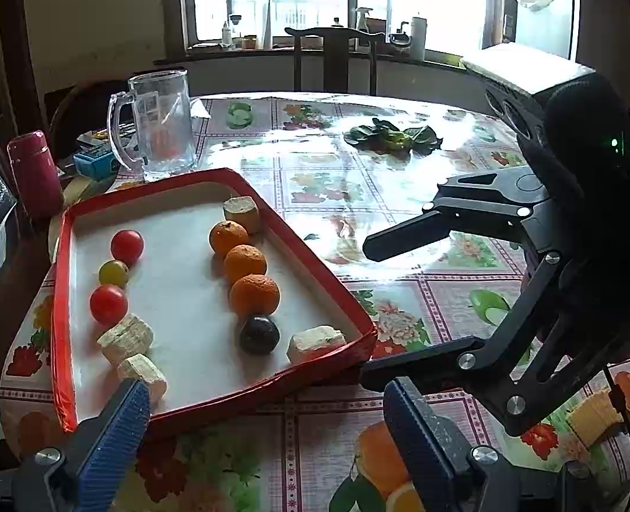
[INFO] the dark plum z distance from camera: 0.232 meters.
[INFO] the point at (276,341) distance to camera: 0.237 meters.
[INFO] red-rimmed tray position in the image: (66,312)
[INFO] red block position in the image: Not visible.
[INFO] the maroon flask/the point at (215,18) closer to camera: The maroon flask.
